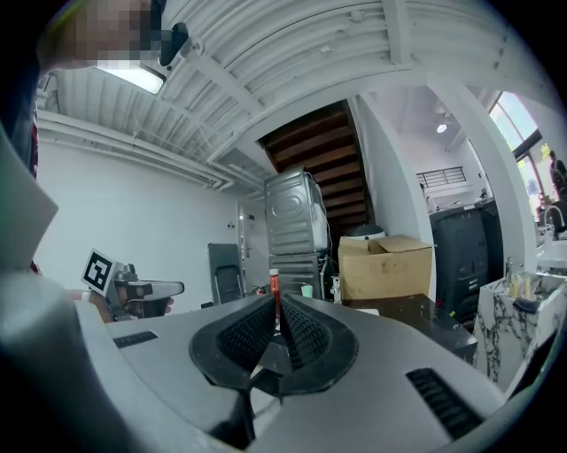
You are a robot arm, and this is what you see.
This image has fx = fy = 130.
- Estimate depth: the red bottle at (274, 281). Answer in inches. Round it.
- Looks like 35 inches.
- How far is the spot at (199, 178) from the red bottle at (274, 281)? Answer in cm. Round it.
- My estimate is 224 centimeters.
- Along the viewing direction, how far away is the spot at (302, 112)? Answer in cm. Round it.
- Close to 124 centimeters.
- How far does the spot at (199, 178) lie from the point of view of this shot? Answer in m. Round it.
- Looks like 2.09 meters.
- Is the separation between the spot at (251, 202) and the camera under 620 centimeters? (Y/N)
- Y.
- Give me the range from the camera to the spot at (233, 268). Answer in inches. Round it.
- I'd say 92 inches.
